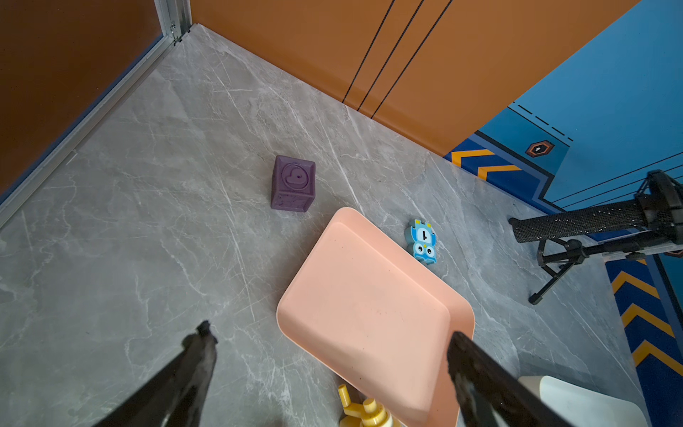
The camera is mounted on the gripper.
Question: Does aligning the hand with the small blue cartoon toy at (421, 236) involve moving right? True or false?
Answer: true

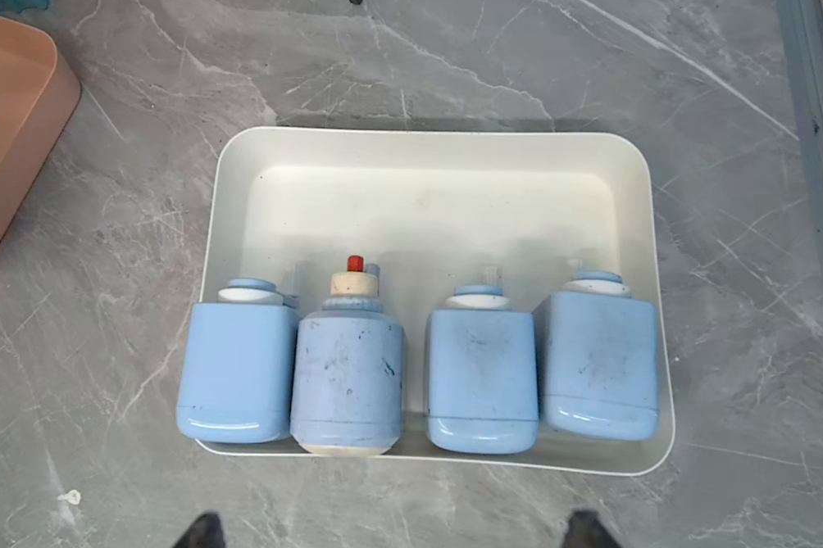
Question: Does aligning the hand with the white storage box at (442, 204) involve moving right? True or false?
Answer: true

